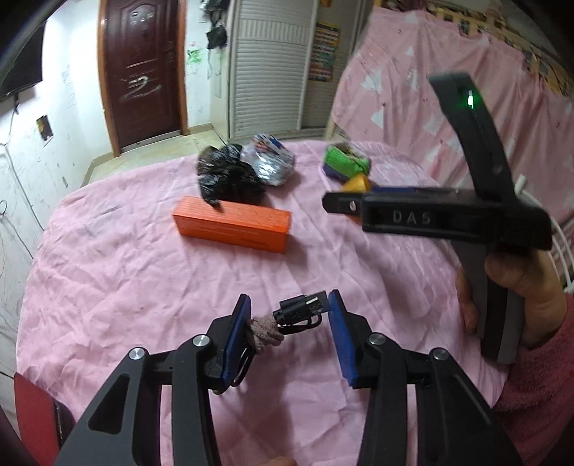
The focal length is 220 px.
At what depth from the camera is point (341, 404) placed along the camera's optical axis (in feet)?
0.32

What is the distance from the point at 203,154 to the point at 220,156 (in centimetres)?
1.9

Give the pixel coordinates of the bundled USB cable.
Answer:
[287,318]

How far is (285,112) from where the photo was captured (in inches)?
73.84

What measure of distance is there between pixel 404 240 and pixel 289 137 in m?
2.19

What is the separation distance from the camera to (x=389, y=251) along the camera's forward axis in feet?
0.60

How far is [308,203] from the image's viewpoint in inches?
8.33

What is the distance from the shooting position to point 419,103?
3.234ft

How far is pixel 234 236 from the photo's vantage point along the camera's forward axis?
16.0cm

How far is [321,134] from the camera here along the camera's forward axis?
2.26m

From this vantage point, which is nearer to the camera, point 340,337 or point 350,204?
point 340,337

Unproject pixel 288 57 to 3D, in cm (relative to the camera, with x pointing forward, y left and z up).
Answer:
(142.6, -0.8, 165.3)

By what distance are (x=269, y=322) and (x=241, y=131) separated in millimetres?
2079

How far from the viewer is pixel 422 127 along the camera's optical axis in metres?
1.03

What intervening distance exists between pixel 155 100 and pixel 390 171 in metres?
2.48

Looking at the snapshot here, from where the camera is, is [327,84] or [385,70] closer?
[385,70]

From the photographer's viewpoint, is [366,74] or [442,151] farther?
[366,74]

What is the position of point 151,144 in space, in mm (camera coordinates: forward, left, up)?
(1879, 1486, 1089)
